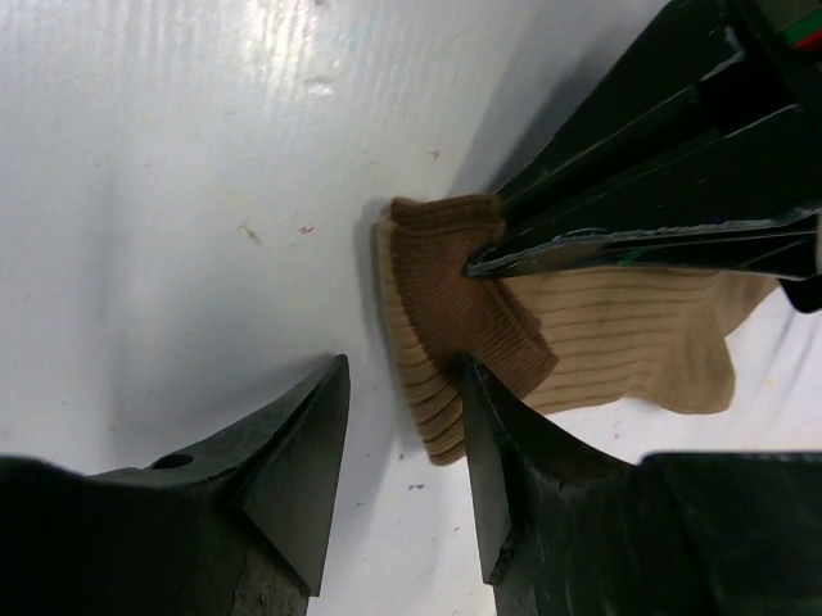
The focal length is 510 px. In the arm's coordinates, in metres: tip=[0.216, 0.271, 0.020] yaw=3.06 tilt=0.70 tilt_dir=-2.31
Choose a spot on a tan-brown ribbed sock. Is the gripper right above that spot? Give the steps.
Tan-brown ribbed sock: pixel (637, 333)
Spot straight below the gripper: (400, 365)
Gap right in the image ≈ 0.104 m
Gap up in the image ≈ -0.010 m (measured in the arm's xy plane; from this camera angle, the point appears above the landing spot)
Image right, in the arm's axes = (cos(yaw), sin(yaw)) = (cos(3.06), sin(3.06)) = (-0.997, 0.082)
Image up, in the arm's axes = (-sin(yaw), cos(yaw)) = (-0.082, -0.997)
Move = gap right × image right + gap up × image up = 0.104 × (-0.997, 0.082) + (-0.010) × (-0.082, -0.997) = (-0.103, 0.018) m
Target = tip + move = (0.216, 0.271) + (-0.103, 0.018) = (0.113, 0.289) m
Length of the move = √((-0.103)² + 0.018²) = 0.105 m
Lined up (within 0.02 m)? 0.105 ≥ 0.02, so no
